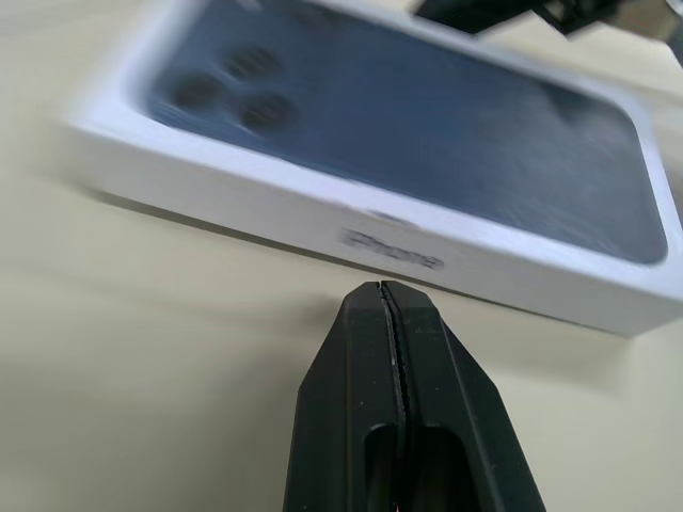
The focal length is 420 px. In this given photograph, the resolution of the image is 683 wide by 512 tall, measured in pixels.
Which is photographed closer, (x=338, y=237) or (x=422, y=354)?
(x=422, y=354)

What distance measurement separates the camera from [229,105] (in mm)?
103

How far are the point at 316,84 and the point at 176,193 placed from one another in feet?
0.15

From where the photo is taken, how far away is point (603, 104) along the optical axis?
0.14m

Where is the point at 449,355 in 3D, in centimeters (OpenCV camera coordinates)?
(1.7, 1.6, 6.7)

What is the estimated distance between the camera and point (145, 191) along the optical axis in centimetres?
10.4

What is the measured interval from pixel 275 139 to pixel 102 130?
3.8 centimetres

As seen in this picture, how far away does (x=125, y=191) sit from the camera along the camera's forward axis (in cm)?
10.6

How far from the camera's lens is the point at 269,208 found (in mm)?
98

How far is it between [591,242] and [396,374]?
0.234 ft

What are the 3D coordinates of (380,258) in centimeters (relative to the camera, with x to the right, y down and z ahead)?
(1.0, 0.0, 10.7)

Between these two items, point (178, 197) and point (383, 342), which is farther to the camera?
point (178, 197)

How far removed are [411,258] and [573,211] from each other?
0.04m

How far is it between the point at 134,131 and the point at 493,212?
0.280 feet

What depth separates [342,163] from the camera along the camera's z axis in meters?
0.10

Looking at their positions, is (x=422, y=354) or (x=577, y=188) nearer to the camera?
(x=422, y=354)

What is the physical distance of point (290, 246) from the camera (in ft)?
0.37

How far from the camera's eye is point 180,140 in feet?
0.31

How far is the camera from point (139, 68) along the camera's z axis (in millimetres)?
103

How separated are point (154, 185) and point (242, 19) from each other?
0.186 feet

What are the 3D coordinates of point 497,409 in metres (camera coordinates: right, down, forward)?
(0.023, 0.023, 0.062)
